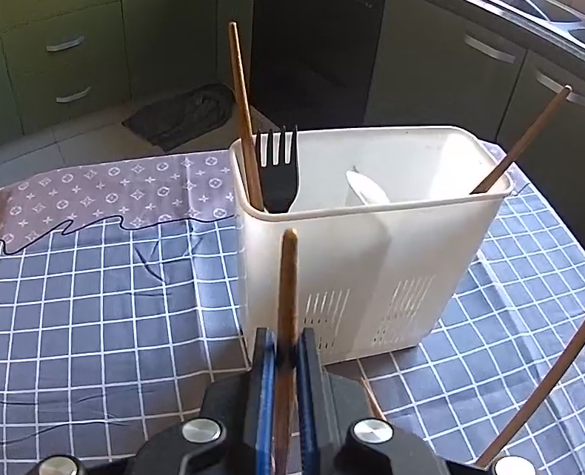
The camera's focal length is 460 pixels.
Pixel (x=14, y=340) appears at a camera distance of thirty centimetres.
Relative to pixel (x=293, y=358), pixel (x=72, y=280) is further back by twenty-three centimetres.
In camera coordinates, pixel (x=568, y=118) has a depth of seventy-five centimetres.
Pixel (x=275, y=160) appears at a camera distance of twenty-four centimetres.
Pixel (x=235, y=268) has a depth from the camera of thirty-eight centimetres.
